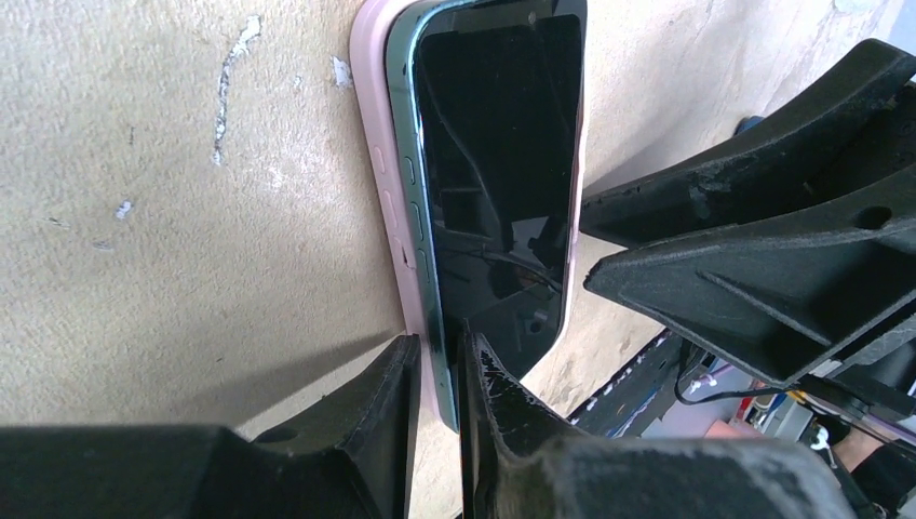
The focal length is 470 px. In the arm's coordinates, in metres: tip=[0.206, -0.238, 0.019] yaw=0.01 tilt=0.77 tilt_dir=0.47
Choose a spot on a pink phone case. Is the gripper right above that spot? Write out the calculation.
Pink phone case: at (367, 81)
Spot straight below the gripper: (440, 342)
Error right in the picture: about -0.014 m
Error up in the picture: about 0.079 m
Picture right, in the arm's axes = (cos(yaw), sin(yaw)) = (cos(0.01), sin(0.01)) = (1.000, 0.010)
Picture up, in the arm's axes = (-sin(yaw), cos(yaw)) = (-0.010, 1.000)
Move = error right * picture right + error up * picture up = -0.014 * (1.000, 0.010) + 0.079 * (-0.010, 1.000) = (-0.015, 0.079) m
Goal = tip + move = (0.206, -0.238) + (-0.015, 0.079) = (0.191, -0.159) m
Length of the move = sqrt((-0.015)^2 + 0.079^2) = 0.080 m
Lined up (within 0.02 m)? 0.080 >= 0.02, so no
